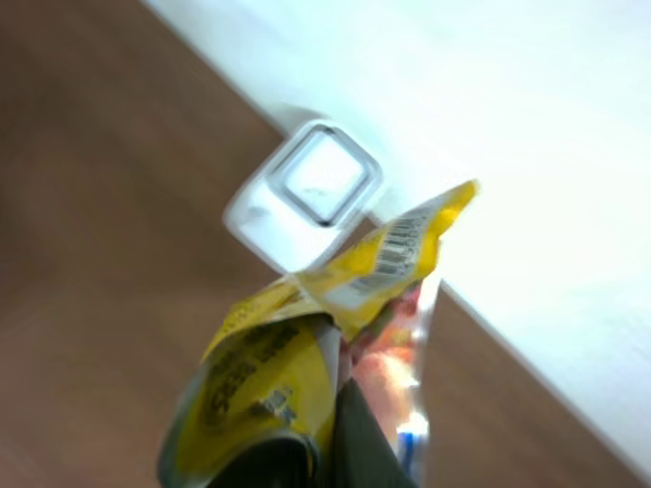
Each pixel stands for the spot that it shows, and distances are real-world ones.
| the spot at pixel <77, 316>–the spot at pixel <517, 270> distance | 407 millimeters |
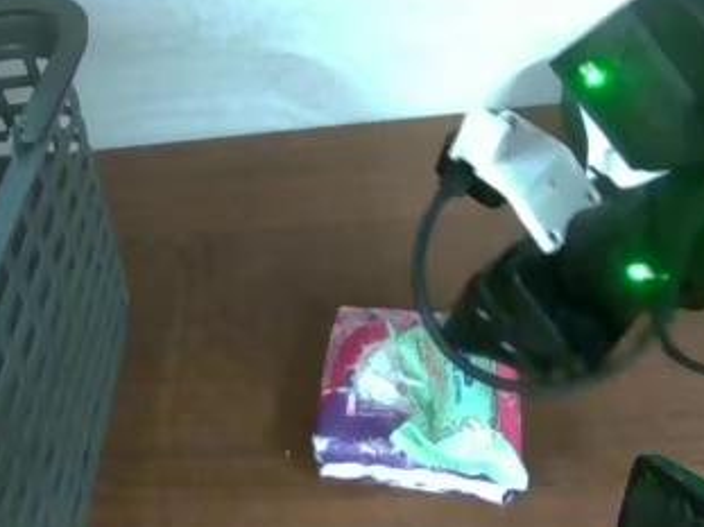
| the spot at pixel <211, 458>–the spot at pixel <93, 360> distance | 115 millimeters |
